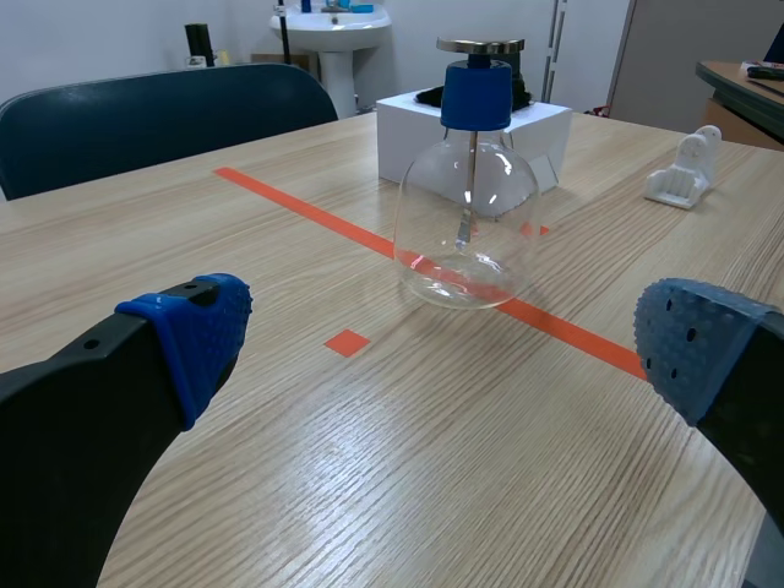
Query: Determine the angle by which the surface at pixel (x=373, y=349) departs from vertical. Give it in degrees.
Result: 90°
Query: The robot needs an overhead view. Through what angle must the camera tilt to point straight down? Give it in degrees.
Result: 56°
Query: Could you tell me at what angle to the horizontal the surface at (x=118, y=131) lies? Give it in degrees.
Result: 56°
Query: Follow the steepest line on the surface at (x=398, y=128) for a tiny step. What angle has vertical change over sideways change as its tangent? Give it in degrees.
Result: 89°
